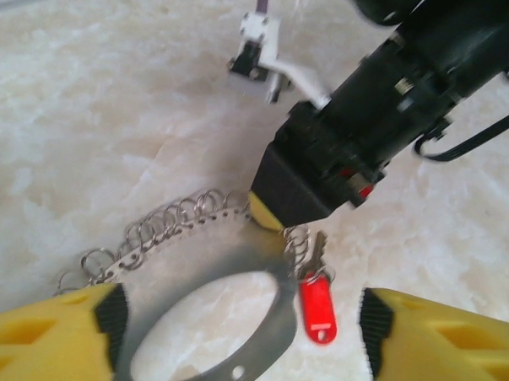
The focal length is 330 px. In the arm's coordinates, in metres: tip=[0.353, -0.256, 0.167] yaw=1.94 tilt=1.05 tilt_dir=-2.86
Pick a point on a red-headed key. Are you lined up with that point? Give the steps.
Red-headed key: at (317, 308)
Going straight down, the gripper lands at: (208, 358)
Gap right in the picture ≈ 0.077 m
Gap up in the picture ≈ 0.035 m
Picture right, in the arm's axes = (cos(yaw), sin(yaw)) = (cos(1.94), sin(1.94)) = (-0.361, 0.933)
Picture up, in the arm's axes = (-sin(yaw), cos(yaw)) = (-0.933, -0.361)
Move = gap right * picture right + gap up * picture up = 0.077 * (-0.361, 0.933) + 0.035 * (-0.933, -0.361) = (-0.060, 0.059) m
New position = tip + move = (0.353, -0.256) + (-0.060, 0.059) = (0.293, -0.197) m
Distance to move = sqrt((-0.060)^2 + 0.059^2) = 0.084 m
Lined up (within 0.02 m)? 0.084 >= 0.02, so no
